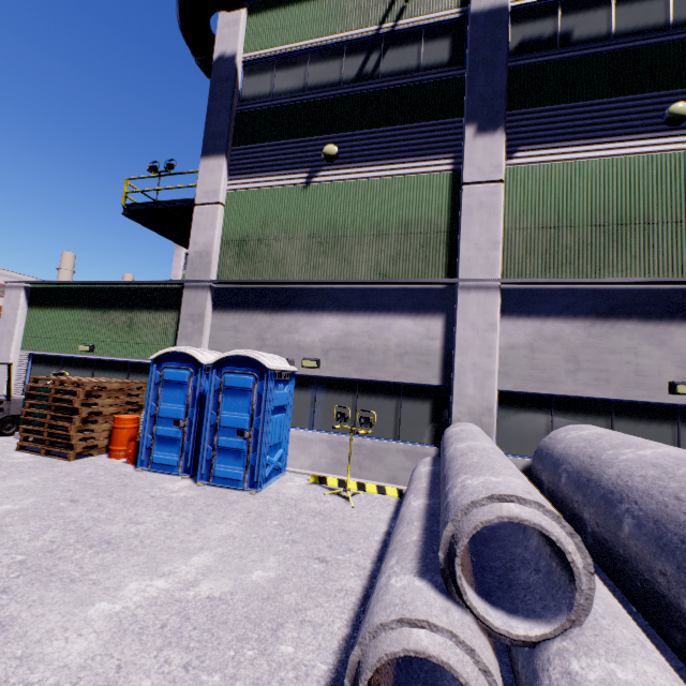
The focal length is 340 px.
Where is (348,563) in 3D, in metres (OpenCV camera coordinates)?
(0.08, 3.06, 4.77)

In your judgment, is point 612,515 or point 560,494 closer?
point 612,515

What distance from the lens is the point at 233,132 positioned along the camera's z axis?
36.1ft

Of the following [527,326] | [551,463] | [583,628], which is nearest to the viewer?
[583,628]

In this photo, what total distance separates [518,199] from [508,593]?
27.4 ft

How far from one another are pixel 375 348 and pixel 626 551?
607 cm

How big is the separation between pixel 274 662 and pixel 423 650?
5.36 ft

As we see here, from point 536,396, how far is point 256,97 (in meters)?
12.1

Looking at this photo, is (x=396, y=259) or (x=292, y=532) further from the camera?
(x=396, y=259)

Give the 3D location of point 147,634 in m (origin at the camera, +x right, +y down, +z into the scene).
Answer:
(-1.85, 2.75, 3.25)

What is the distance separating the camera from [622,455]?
4680 mm

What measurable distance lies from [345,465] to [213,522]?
378 centimetres

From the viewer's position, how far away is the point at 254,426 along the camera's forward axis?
737cm

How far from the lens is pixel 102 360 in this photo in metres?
11.6

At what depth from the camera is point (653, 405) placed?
7.26 m

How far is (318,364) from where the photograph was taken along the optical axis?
912 centimetres

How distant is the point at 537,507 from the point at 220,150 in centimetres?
1221

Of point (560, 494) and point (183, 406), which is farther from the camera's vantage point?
point (183, 406)

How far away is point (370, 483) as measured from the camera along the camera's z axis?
7980 mm

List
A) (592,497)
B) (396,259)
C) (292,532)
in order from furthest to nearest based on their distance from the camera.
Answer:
(396,259), (292,532), (592,497)

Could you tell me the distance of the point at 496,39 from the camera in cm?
878

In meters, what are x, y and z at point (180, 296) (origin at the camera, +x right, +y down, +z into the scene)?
(-5.13, -1.47, 10.83)

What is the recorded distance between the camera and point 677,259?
7336 millimetres
